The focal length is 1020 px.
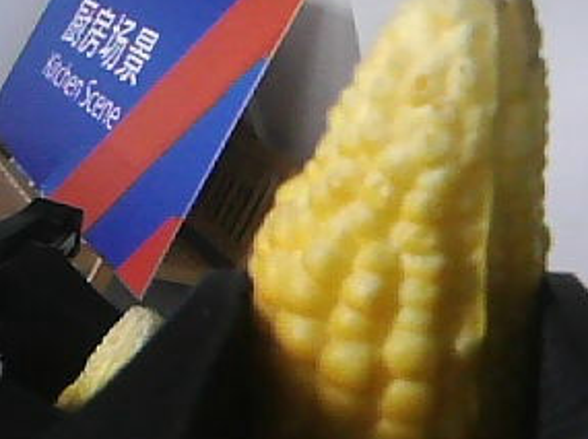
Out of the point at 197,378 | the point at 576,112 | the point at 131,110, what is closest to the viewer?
the point at 197,378

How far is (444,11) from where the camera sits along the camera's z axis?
100mm

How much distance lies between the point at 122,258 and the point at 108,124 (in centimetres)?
18.5

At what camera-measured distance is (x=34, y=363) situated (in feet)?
1.076

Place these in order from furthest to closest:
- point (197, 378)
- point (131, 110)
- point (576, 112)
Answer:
point (131, 110), point (576, 112), point (197, 378)

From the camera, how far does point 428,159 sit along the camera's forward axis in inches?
3.97

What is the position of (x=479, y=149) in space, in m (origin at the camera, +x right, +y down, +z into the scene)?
(0.018, -0.007, 0.100)

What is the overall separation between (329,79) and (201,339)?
89.6 cm

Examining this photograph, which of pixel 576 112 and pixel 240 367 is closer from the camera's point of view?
pixel 240 367

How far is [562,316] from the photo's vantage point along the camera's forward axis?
0.337 feet

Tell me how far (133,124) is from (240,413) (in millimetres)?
920

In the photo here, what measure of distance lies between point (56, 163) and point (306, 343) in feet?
3.406

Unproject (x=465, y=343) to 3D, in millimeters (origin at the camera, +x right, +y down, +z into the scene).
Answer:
(17, 12, 104)

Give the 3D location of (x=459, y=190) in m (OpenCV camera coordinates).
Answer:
(0.016, -0.003, 0.101)

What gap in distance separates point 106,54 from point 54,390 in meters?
0.834

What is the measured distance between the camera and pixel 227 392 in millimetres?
101

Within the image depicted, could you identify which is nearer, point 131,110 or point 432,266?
point 432,266

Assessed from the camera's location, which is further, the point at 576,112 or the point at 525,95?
the point at 576,112

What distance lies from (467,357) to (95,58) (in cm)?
107.8

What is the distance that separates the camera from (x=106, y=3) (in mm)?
1174

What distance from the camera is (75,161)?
3.530 ft

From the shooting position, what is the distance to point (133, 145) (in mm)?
991

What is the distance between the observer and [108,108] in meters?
1.067
